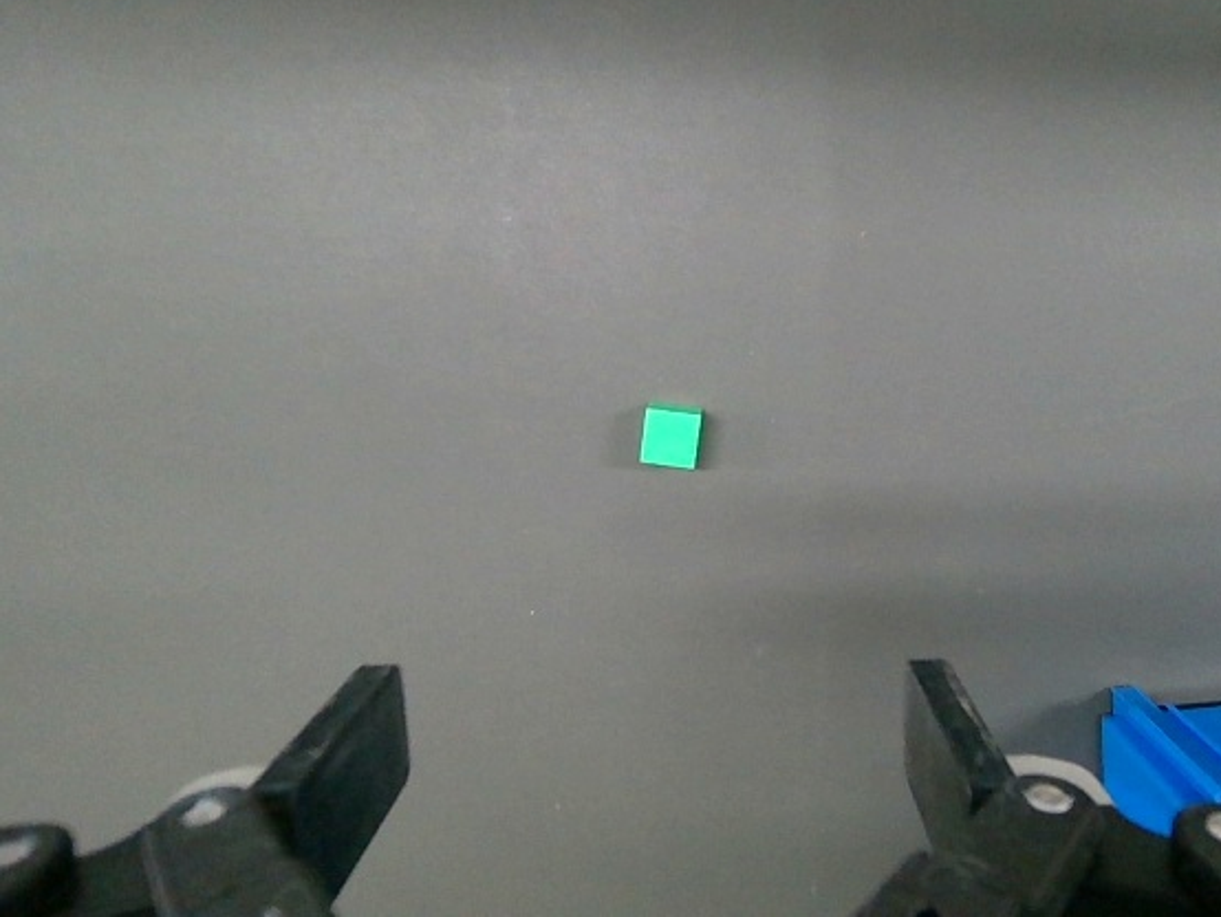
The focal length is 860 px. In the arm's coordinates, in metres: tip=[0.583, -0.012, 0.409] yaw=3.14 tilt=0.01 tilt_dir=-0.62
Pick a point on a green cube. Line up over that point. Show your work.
Green cube: pixel (671, 437)
Where the gripper would land: (704, 440)
Offset right in the image ≈ -0.022 m
Offset up in the image ≈ 0.005 m
Image right, in the arm's axes = (cos(yaw), sin(yaw)) = (cos(3.14), sin(3.14)) = (-1.000, 0.002)
Image up, in the arm's axes = (-sin(yaw), cos(yaw)) = (-0.002, -1.000)
Move = offset right × image right + offset up × image up = -0.022 × (-1.000, 0.002) + 0.005 × (-0.002, -1.000) = (0.022, -0.005) m
New position = tip + move = (0.583, -0.012) + (0.022, -0.005) = (0.605, -0.017) m
Length of the move = √(0.022² + (-0.005)²) = 0.023 m
Already lined up (within 0.02 m)? 0.023 ≥ 0.02, so no
